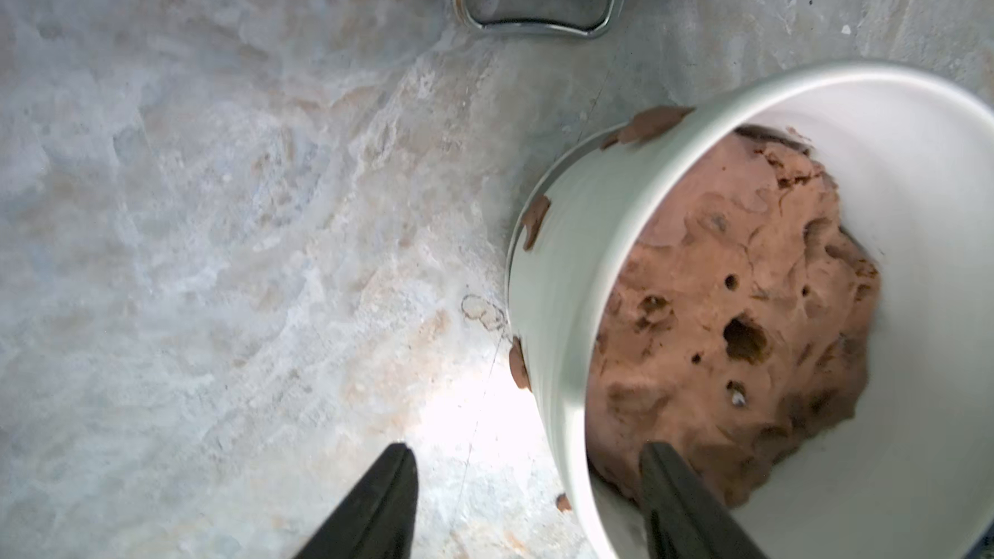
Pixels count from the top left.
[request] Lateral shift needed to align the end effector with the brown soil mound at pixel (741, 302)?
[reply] right 4.0 in
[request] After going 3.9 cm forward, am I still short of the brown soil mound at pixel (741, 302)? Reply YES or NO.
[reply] YES
